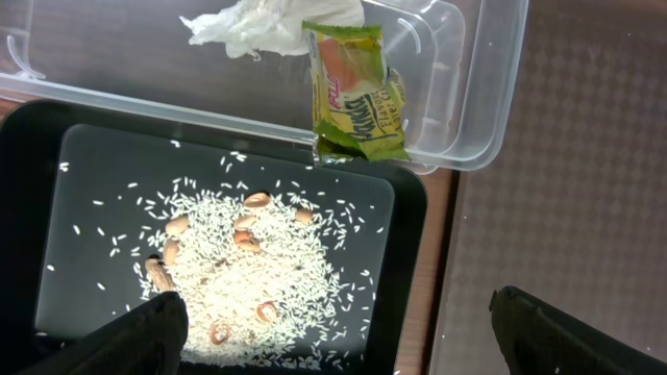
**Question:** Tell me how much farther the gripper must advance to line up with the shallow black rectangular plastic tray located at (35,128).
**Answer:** 0.134 m

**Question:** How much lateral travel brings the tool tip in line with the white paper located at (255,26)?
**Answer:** Left 0.050 m

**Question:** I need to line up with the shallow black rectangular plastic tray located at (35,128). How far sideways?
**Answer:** Left 0.188 m

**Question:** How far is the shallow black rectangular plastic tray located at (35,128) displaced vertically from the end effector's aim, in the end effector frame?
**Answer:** Up 0.013 m

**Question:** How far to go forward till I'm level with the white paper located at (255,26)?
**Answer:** 0.165 m

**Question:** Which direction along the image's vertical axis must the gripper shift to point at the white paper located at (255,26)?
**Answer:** Up

